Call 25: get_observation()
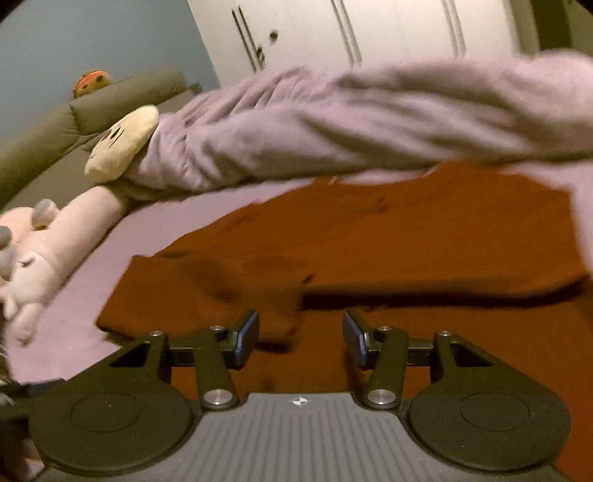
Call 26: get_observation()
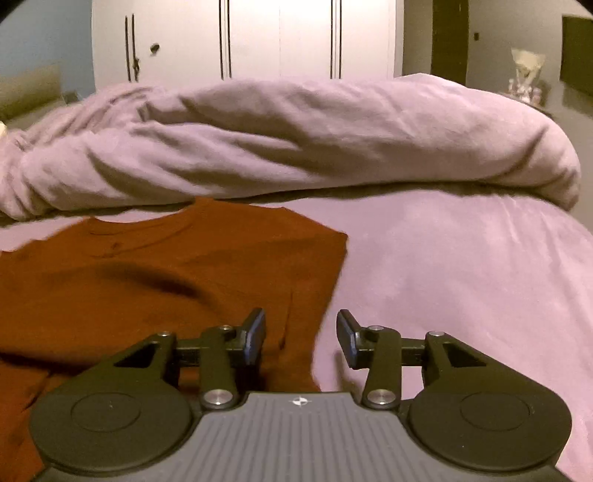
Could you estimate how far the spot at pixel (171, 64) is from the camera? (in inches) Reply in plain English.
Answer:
The depth is 62.3 in.
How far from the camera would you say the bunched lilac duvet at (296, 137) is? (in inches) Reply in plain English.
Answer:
Approximately 12.4 in.
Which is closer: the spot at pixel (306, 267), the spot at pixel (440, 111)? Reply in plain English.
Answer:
Closer: the spot at pixel (306, 267)
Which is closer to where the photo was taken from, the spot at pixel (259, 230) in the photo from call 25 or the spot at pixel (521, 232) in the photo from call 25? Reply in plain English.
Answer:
Pretty sure it's the spot at pixel (521, 232) in the photo from call 25.
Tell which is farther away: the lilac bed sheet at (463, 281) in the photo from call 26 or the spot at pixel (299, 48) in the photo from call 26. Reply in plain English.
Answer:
The spot at pixel (299, 48) in the photo from call 26 is the more distant one.
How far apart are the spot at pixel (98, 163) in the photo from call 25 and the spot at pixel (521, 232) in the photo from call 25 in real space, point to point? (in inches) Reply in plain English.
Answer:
About 34.9 in apart.
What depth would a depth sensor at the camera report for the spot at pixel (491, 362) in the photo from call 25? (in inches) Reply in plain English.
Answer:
2.5 in.
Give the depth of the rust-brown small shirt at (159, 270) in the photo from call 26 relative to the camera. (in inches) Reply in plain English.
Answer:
I'd say 7.8 in.
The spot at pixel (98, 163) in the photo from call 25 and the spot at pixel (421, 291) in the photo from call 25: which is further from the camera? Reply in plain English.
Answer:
The spot at pixel (98, 163) in the photo from call 25 is farther.
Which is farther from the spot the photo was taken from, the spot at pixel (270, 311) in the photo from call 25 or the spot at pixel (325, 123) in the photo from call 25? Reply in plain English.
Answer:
The spot at pixel (325, 123) in the photo from call 25 is further.
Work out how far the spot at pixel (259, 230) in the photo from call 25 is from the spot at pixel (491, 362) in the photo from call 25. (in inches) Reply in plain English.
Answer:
~12.5 in
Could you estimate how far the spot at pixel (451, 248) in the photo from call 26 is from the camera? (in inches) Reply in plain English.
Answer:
Roughly 10.0 in from the viewpoint.
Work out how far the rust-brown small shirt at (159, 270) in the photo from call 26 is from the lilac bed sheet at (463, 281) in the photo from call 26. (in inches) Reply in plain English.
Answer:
It comes to 10.1 in.
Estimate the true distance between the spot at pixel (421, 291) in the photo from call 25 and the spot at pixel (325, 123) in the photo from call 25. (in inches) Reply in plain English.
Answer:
Somewhere around 12.9 in.
